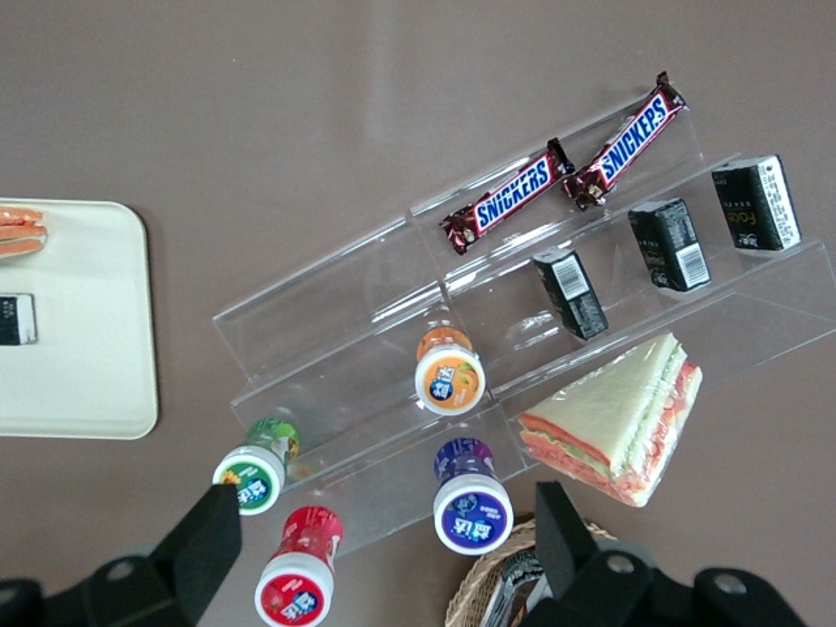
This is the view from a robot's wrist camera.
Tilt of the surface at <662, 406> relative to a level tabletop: 47 deg
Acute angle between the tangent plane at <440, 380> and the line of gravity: 89 deg
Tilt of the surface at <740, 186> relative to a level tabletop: 90 deg
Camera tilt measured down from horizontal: 79 deg
